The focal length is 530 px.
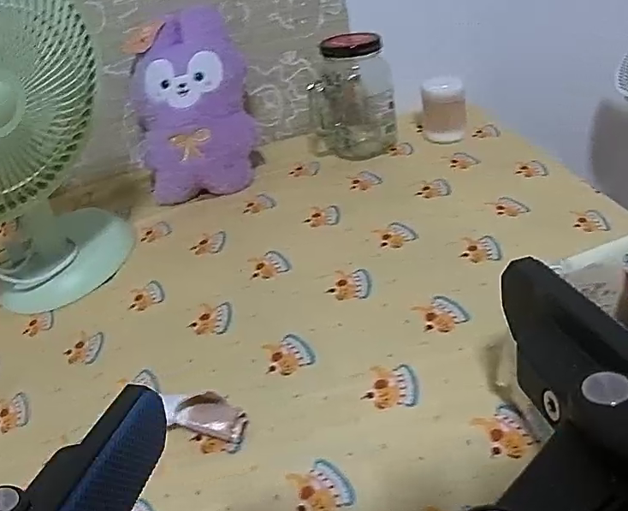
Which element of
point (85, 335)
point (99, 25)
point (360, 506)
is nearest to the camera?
point (360, 506)

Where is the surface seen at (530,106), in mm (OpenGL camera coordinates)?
(350, 244, -784)

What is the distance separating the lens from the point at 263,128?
27.70 inches

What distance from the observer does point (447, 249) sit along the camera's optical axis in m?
0.454

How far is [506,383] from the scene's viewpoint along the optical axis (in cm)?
29.6

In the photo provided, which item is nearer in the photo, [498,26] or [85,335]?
[85,335]

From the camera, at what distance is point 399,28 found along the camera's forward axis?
67.0 centimetres

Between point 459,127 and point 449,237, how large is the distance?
0.748ft

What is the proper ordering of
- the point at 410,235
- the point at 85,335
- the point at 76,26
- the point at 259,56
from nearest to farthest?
the point at 76,26, the point at 85,335, the point at 410,235, the point at 259,56

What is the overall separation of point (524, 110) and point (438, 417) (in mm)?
638

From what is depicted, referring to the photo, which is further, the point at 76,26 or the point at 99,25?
the point at 99,25

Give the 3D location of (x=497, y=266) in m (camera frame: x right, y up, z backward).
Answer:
(0.153, -0.010, -0.422)

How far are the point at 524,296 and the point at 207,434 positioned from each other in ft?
0.890

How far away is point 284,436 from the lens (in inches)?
12.71

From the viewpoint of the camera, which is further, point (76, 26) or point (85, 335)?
point (85, 335)

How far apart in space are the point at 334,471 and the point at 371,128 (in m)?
0.423

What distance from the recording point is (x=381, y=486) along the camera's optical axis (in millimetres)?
281

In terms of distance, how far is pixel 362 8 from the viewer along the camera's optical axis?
0.646m

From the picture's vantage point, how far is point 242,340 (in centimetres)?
40.4

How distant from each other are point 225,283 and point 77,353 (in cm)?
14.7

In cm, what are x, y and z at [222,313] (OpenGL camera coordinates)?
(-7.7, -4.8, -43.4)

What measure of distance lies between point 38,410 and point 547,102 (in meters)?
0.827

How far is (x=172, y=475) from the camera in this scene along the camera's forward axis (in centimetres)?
31.0
